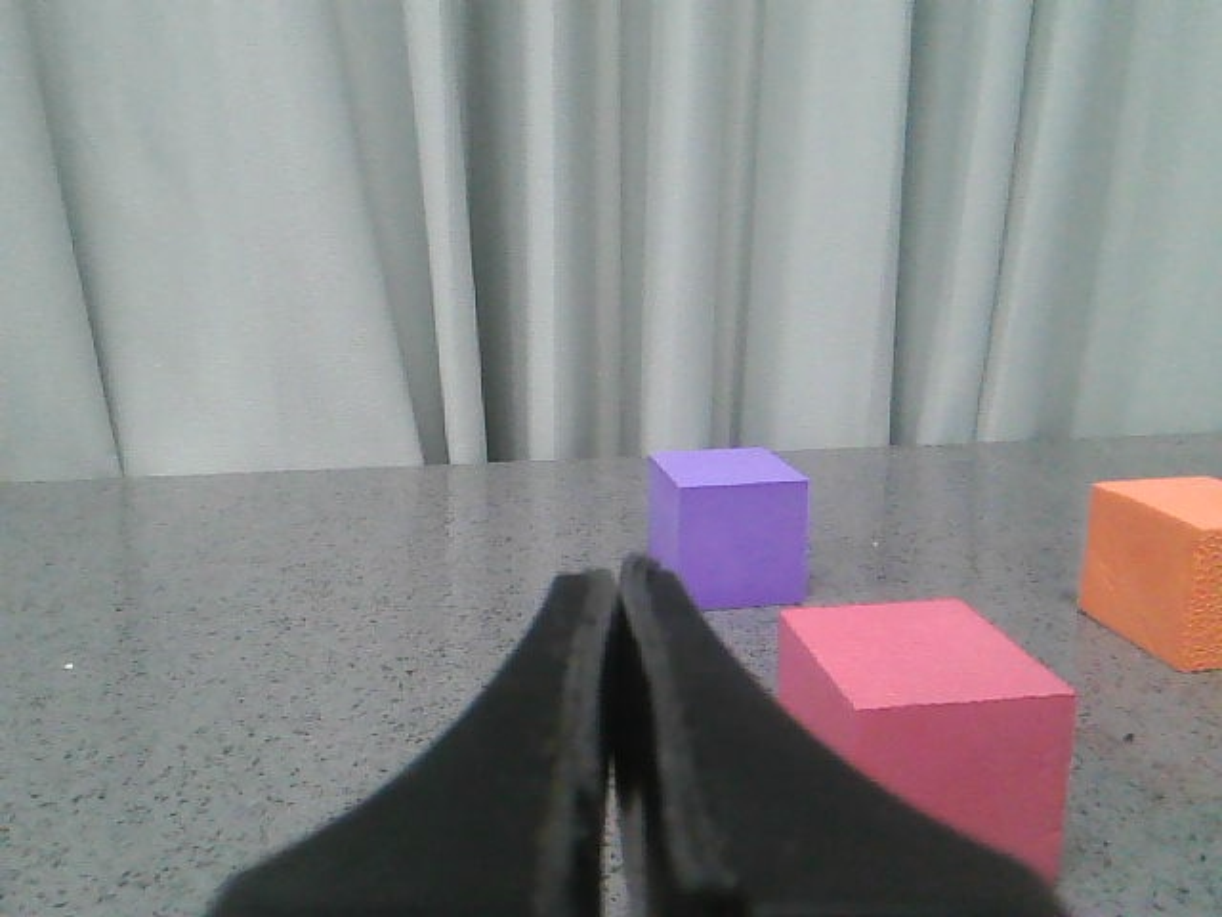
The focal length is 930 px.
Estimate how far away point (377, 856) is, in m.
0.059
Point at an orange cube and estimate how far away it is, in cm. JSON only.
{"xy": [1152, 564], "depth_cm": 38.3}
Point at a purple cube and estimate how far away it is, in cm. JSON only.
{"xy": [728, 507], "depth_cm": 41.6}
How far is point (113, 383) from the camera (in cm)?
63.5
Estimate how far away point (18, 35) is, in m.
0.573
